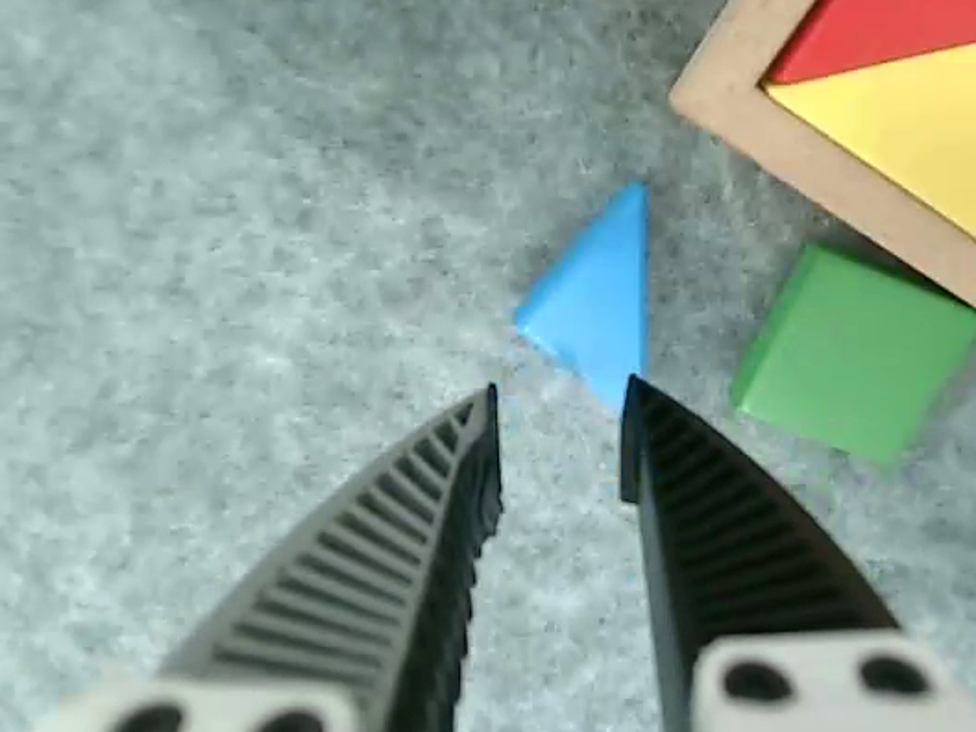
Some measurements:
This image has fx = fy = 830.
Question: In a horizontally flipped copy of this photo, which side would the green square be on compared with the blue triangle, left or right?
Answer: Left.

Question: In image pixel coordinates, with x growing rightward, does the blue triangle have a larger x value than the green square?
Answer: No.

